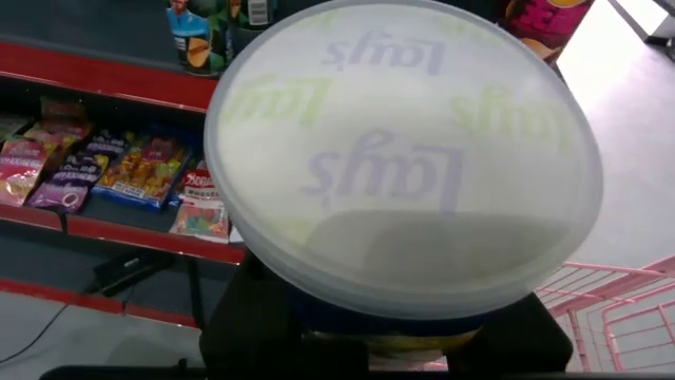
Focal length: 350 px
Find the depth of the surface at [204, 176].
Maybe 79.0 centimetres.
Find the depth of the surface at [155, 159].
Maybe 81.4 centimetres.
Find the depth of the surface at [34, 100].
Maybe 90.5 centimetres.
